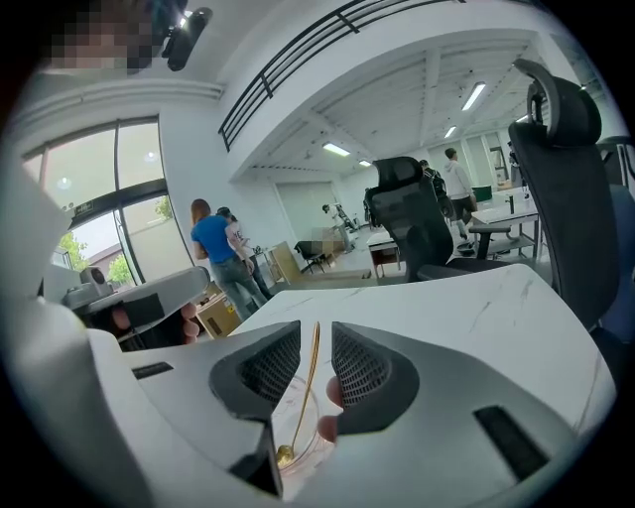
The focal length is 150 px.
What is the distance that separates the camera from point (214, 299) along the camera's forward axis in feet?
5.54

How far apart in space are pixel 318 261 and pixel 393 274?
1.80m

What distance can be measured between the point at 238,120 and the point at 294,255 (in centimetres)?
311.8

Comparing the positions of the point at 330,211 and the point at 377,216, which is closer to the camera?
the point at 377,216

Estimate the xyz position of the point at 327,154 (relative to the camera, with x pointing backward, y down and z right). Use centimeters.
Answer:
(-371.6, -268.2, 26.5)

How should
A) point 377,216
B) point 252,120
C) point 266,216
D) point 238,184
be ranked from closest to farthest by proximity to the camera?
point 377,216 < point 252,120 < point 238,184 < point 266,216

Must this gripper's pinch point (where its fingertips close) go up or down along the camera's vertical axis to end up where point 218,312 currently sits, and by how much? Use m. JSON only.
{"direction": "down", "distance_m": 0.705}

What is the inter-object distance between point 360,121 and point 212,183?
3.13m

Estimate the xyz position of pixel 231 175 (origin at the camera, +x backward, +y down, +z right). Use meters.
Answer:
(-2.458, -1.459, -1.666)

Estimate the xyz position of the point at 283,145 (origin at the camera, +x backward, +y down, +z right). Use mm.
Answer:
(-2538, -2075, -688)

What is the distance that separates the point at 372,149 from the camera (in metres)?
4.09

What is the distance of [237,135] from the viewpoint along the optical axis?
224.5cm

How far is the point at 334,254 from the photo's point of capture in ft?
12.96

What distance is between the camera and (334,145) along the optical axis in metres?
2.63

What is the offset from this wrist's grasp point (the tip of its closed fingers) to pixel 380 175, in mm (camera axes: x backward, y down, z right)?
(-558, -430, 316)

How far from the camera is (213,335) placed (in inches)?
58.09

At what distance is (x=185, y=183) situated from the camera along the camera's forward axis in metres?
1.94

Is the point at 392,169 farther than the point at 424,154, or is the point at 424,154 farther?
the point at 424,154

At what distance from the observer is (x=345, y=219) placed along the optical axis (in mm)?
3711

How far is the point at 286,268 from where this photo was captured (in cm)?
325.5

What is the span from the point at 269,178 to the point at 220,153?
4.165 ft

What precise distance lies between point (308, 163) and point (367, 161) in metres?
2.36

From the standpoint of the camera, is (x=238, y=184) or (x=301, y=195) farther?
(x=301, y=195)

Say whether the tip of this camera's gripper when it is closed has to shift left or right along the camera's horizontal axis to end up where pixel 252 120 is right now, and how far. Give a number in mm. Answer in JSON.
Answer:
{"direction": "left", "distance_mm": 981}

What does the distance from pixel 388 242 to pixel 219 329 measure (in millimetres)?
2264

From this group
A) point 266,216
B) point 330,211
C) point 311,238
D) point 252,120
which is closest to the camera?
point 252,120

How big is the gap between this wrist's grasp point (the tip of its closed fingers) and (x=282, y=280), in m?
3.01
